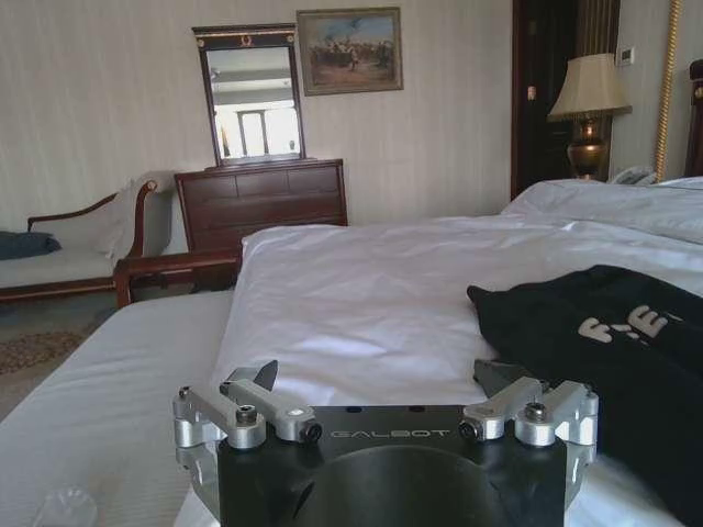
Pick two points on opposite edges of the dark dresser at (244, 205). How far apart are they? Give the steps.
Real size ≈ 114.2 cm
Endpoints: (182, 212), (344, 196)
Size in pixels = √((344 − 182)² + (212 − 196)²) = 163 px
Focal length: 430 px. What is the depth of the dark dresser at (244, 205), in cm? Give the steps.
Distance from the camera = focal length × real size ÷ size in pixels = 430 × 114.2 ÷ 163 = 301.3 cm
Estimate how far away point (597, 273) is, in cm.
74.1
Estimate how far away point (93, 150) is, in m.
3.236
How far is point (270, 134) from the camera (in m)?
3.408
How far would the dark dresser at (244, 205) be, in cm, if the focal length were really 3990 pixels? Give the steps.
Distance from the camera = focal length × real size ÷ size in pixels = 3990 × 114.2 ÷ 163 = 2795.4 cm
